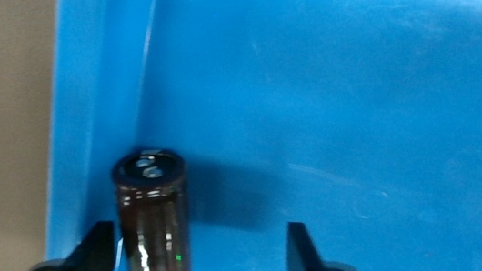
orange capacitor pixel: no orange capacitor in view
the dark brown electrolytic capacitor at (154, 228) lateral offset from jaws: left 1.6 cm
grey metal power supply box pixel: grey metal power supply box not visible
